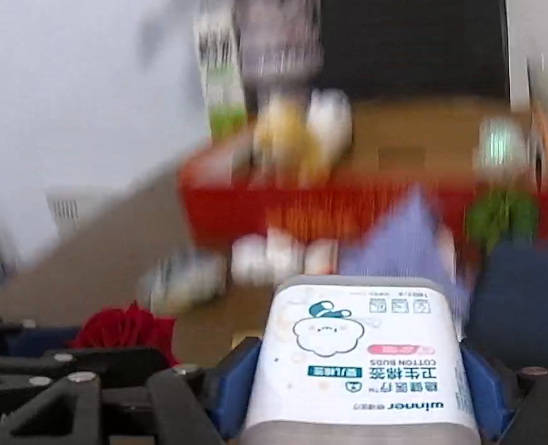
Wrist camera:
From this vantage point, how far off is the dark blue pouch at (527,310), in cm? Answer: 23 centimeters
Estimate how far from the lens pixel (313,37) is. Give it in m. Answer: 0.67 meters
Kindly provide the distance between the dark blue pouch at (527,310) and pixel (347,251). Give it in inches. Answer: 7 inches
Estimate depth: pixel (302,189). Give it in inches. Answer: 15 inches
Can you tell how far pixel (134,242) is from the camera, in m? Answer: 0.50 meters
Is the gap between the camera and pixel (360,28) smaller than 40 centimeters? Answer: No
